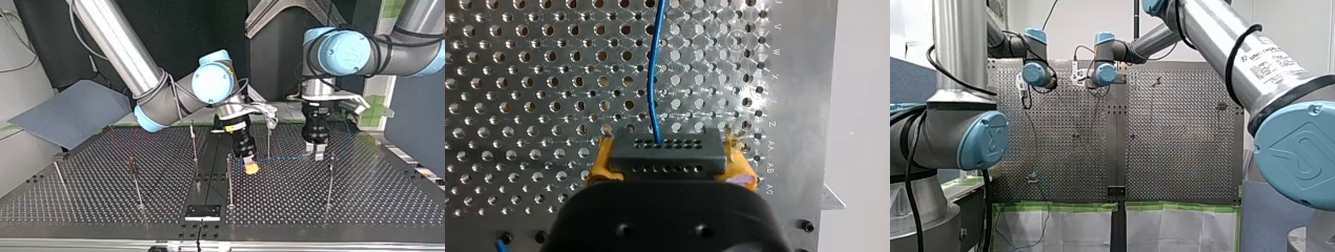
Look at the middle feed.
which farther the connector located at (665, 152) vs the table located at (513, 89)	table
viewer distance to the spot at (780, 86) (millimeters)	268
depth to the spot at (871, 166) (millimeters)	305
the spot at (743, 51) or the spot at (632, 164) in front	spot at (632, 164)
more remote of the spot at (519, 62) and the spot at (685, 171)	spot at (519, 62)
distance camera to the spot at (652, 170) (millimeters)	116
the connector located at (665, 152) to the spot at (871, 166) dist (millimeters)	275
estimated 3D distance, the spot at (632, 164) to the table located at (513, 89) (millimeters)	185
